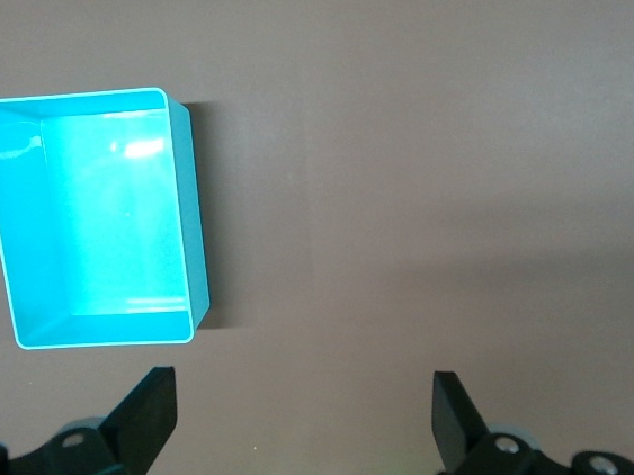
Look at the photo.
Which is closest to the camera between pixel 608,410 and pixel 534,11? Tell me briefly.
Pretty sure it's pixel 534,11.

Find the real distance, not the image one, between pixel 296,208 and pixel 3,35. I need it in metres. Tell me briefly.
Just about 0.475 m.

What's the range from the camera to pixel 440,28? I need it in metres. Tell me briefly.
About 0.578 m.

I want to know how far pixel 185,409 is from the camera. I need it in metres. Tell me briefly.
The depth is 0.699 m.

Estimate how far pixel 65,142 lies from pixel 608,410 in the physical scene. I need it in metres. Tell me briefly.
Around 0.909 m.

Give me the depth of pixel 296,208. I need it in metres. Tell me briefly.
Pixel 296,208 sits about 0.633 m away.

